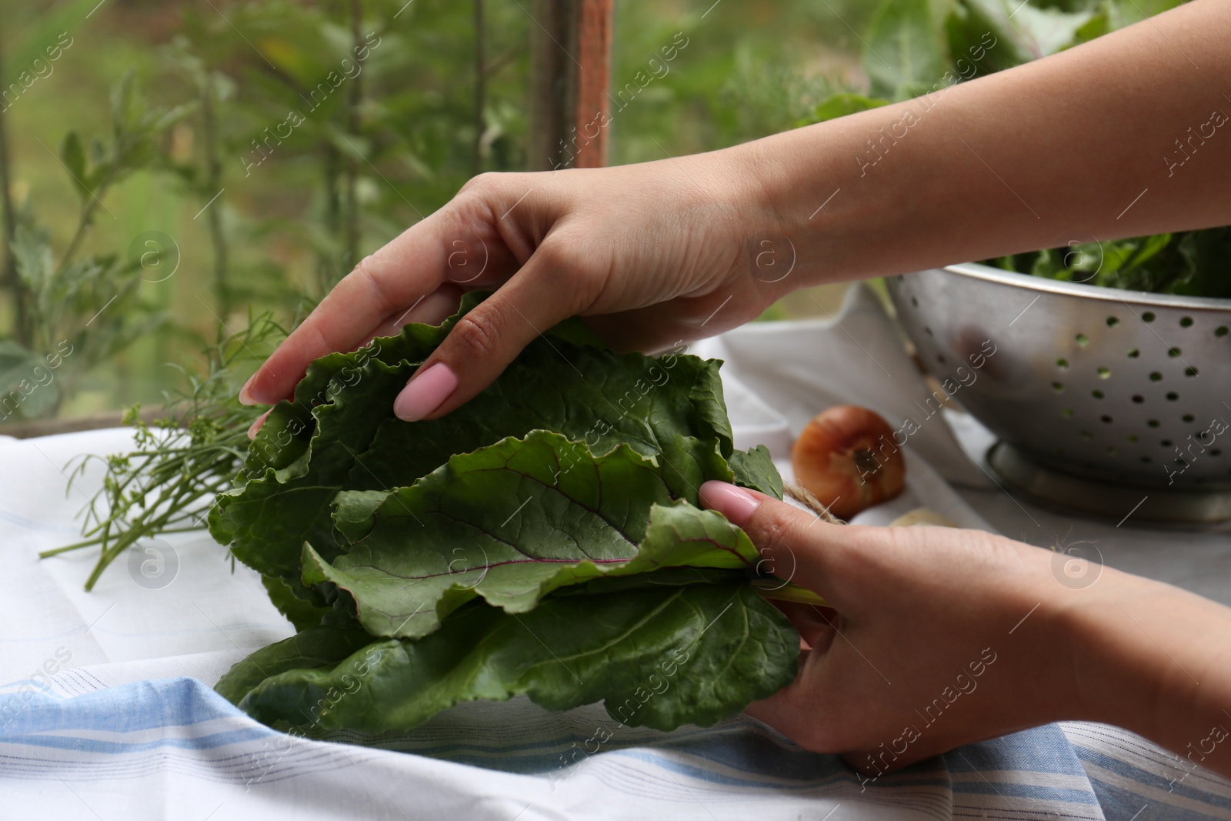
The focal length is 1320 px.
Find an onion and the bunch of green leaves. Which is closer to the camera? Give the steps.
Onion: pixel (849, 459), depth ≈ 56.0 cm
Bunch of green leaves: pixel (505, 542), depth ≈ 40.6 cm
Comparison: 40.6 < 56.0
Closer: bunch of green leaves
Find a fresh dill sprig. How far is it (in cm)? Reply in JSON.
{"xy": [176, 452], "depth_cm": 47.9}
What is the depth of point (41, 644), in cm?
42.9
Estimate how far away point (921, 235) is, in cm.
47.8
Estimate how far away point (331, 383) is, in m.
0.41
